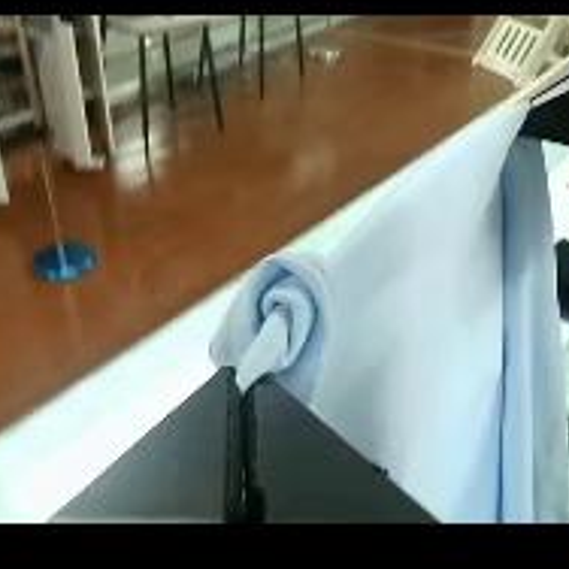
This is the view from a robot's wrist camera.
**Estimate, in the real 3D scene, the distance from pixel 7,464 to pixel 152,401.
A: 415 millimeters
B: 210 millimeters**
B

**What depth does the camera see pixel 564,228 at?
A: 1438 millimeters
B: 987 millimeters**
A

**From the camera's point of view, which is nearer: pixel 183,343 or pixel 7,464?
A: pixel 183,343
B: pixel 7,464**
B

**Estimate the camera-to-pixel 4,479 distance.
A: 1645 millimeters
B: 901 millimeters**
B

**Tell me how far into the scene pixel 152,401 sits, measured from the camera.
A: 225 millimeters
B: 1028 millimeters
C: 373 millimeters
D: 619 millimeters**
B

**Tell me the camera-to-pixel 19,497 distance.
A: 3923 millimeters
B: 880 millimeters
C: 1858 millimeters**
B

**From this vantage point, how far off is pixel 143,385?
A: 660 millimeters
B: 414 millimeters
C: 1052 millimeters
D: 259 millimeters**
C

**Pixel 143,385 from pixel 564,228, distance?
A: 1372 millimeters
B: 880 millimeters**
B

